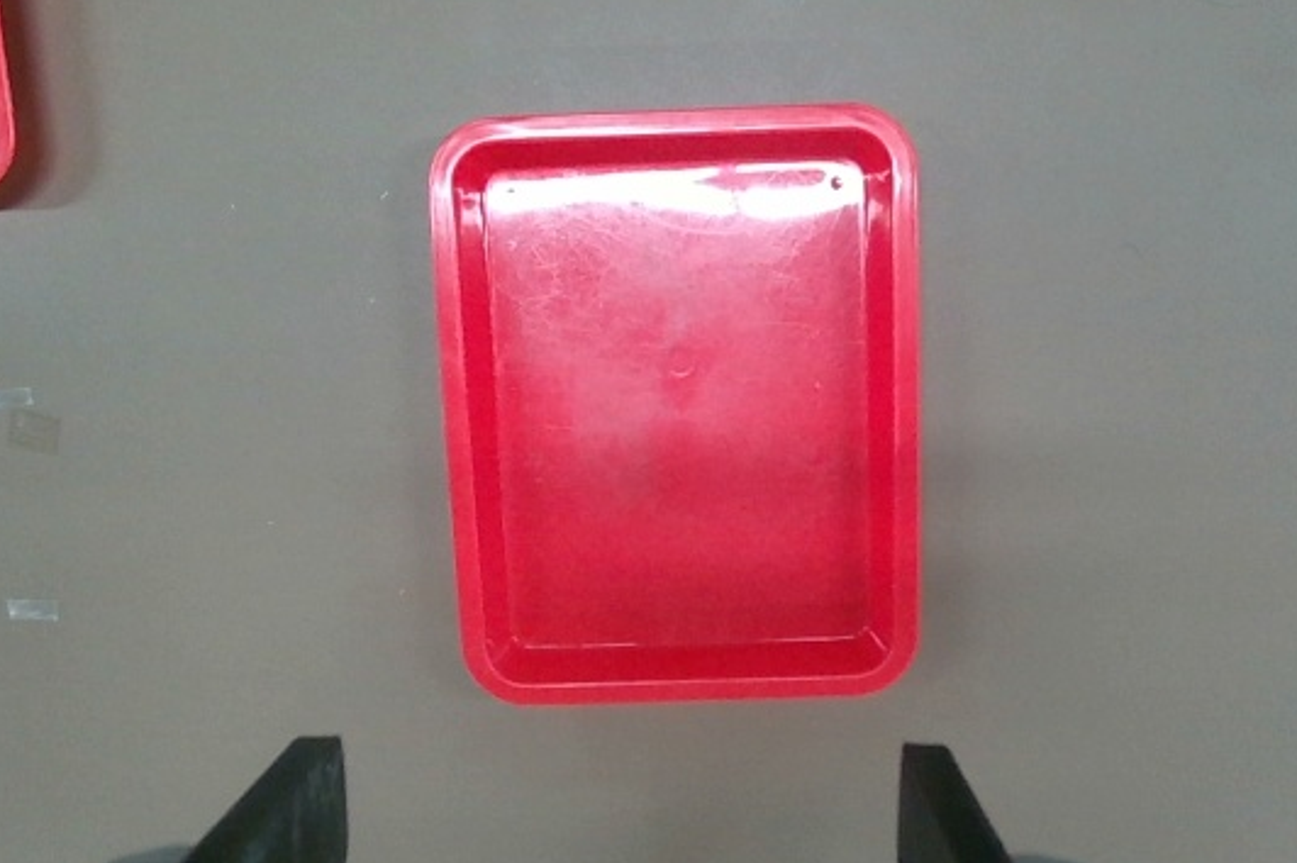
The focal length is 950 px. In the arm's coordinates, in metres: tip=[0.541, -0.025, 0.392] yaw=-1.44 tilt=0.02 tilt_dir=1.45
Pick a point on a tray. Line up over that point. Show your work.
Tray: pixel (678, 293)
Where the gripper would land: (683, 448)
Offset right in the image ≈ -0.001 m
Offset up in the image ≈ 0.090 m
Image right, in the arm's axes = (cos(yaw), sin(yaw)) = (cos(-1.44), sin(-1.44)) = (0.130, -0.991)
Image up, in the arm's axes = (-sin(yaw), cos(yaw)) = (0.991, 0.130)
Move = offset right · image right + offset up · image up = -0.001 · (0.130, -0.991) + 0.090 · (0.991, 0.130) = (0.089, 0.013) m
Goal = tip + move = (0.541, -0.025) + (0.089, 0.013) = (0.630, -0.012) m
Distance to move = √(0.089² + 0.013²) = 0.090 m
Lined up before the move (within 0.02 m)? 0.090 ≥ 0.02, so no
